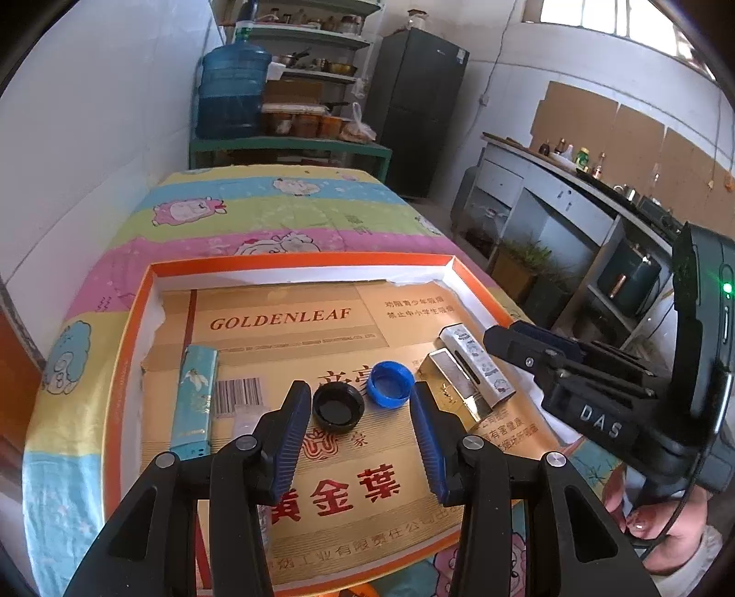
<question>Can you estimate how far the shallow orange-rimmed tray @ x=137, y=321 is from the white patterned box @ x=477, y=362? I need it in cm.</question>
<answer>25.5</answer>
<question>how far away is the dark fridge @ x=415, y=109 from the camera in this shot
I need it in cm.</question>
<answer>172.3</answer>
<question>How far does the long teal box @ x=195, y=394 lie from the point of view of this shot? I need it in cm.</question>
<answer>13.7</answer>
<question>How far is the shallow orange-rimmed tray @ x=137, y=321 from where the picture was taken? I need it in cm.</question>
<answer>15.1</answer>
<question>How far into the scene is the white patterned box @ x=477, y=362, counting from the camera? I need it in cm.</question>
<answer>20.8</answer>
<question>Which is nearest the camera out of the black cap @ x=337, y=406 and the striped cartoon cloth @ x=285, y=215?</question>
<answer>black cap</answer>
<question>What depth would a depth sensor at the camera report for the gold box @ x=453, y=383? I need it in cm.</question>
<answer>17.9</answer>
